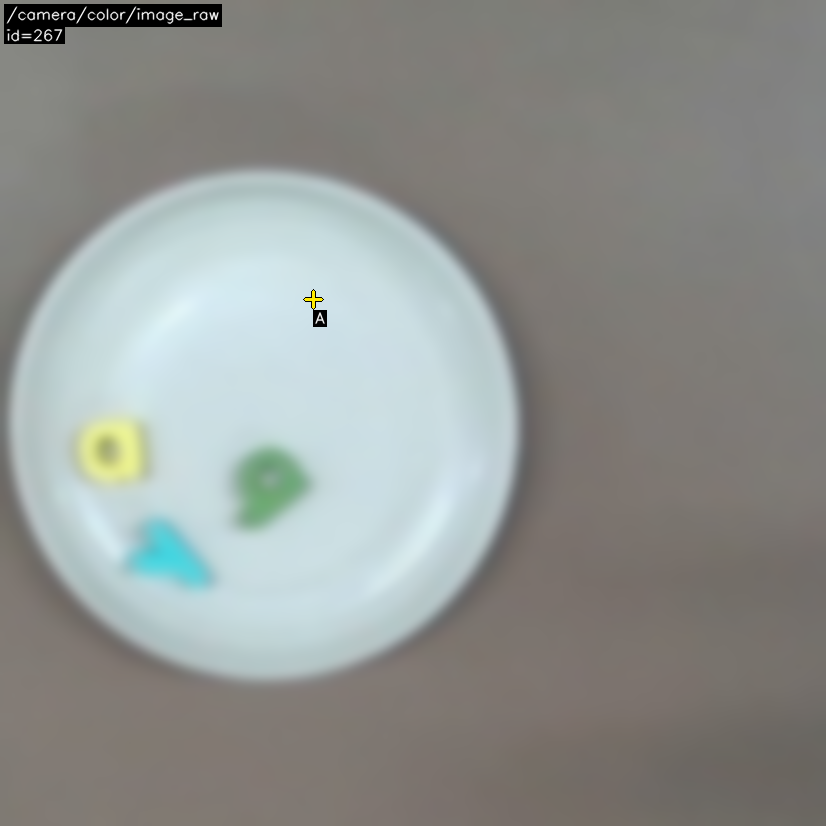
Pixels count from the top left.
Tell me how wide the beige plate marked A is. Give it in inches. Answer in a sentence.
I'd estimate 7.8 inches.

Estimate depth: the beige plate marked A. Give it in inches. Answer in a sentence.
It's about 21.0 inches away.

